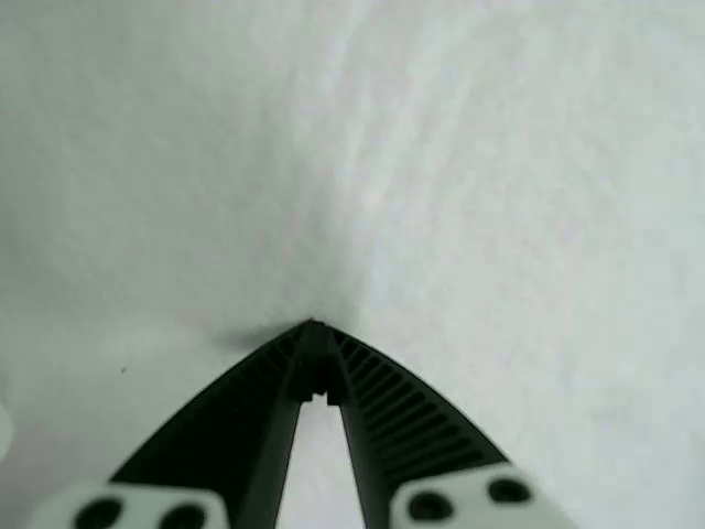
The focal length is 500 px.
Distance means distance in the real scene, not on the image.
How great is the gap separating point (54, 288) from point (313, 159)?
0.224 feet

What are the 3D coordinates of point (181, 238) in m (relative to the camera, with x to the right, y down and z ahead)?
(-0.039, -0.006, 0.114)

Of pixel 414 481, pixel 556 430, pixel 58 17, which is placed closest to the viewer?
pixel 414 481

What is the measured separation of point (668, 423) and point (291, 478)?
0.098m

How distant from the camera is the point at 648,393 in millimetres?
125

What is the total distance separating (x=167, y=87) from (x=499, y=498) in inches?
3.90

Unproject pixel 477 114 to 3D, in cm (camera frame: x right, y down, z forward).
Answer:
(2.7, -3.2, 10.6)

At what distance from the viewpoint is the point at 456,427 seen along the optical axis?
0.091 m

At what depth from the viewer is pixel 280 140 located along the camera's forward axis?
0.108 metres

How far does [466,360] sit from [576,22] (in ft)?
0.255

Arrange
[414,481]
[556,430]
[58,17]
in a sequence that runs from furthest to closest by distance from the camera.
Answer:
[556,430] > [58,17] > [414,481]

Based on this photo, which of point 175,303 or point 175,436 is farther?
point 175,303

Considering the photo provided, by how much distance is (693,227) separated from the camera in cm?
11.3

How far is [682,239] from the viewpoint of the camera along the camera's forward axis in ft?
0.373

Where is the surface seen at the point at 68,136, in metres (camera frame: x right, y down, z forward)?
(-0.061, -0.028, 0.107)

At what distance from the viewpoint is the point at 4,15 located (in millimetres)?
100

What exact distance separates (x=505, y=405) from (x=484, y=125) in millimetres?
69

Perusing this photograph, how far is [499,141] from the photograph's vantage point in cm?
10.7

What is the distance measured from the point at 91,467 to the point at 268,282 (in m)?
0.071

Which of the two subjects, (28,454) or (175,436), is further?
(28,454)

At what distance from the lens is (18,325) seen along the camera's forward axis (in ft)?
0.395

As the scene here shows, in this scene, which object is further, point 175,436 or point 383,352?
point 383,352

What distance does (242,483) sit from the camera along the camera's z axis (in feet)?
0.258
